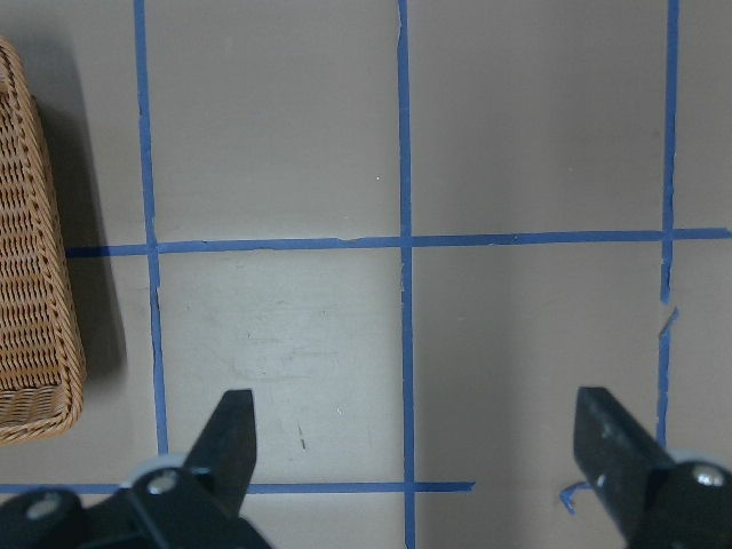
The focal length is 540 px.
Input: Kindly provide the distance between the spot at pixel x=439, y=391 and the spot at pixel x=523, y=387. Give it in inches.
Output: about 3.1 in
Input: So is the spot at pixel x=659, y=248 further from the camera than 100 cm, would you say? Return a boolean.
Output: false
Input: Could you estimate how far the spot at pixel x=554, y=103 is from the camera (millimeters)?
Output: about 475 mm
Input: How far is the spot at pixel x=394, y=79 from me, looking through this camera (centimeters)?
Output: about 47.6 cm
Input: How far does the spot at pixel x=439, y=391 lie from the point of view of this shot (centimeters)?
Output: about 50.3 cm
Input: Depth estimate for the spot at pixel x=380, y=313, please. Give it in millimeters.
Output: about 498 mm
